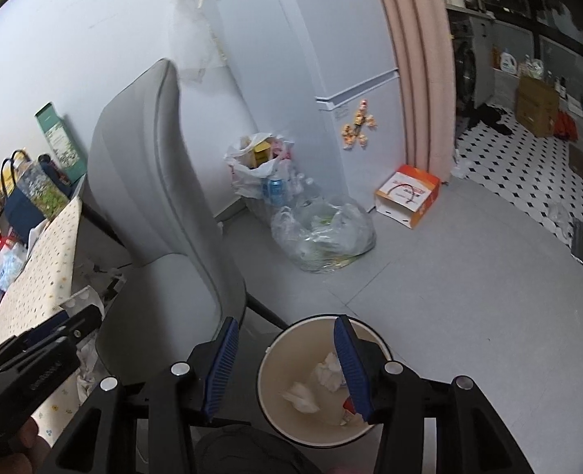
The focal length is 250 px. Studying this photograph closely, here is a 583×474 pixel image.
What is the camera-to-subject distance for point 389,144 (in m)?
0.958

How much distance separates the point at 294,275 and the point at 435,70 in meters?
0.993

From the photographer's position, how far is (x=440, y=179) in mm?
1016

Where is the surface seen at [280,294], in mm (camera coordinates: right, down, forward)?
(-44, 225, 971)

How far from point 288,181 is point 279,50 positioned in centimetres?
50.7

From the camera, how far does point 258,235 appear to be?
3.978ft

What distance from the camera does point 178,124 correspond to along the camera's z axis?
1.033 ft

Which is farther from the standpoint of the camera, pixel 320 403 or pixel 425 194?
pixel 425 194

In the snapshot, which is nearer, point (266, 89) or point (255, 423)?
point (255, 423)

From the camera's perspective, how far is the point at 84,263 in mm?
914

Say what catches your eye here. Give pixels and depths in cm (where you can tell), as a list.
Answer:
- orange-and-white box (407, 197): 96.7 cm
- pink curtain (419, 58)
- full clear plastic bag (325, 234)
- small red-and-white scrap (348, 407)
- fridge (358, 78): 69.8 cm
- bin (261, 385): 38.4 cm

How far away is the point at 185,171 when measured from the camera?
0.333m

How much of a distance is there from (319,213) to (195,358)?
2.871 feet

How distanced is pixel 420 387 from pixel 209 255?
1.244 ft

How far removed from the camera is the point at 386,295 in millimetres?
835

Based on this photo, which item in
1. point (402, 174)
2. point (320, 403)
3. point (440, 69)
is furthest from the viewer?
point (402, 174)

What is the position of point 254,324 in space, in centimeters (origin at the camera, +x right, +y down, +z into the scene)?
(-14.2, 33.4, 92.0)

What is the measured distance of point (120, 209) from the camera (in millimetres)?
559
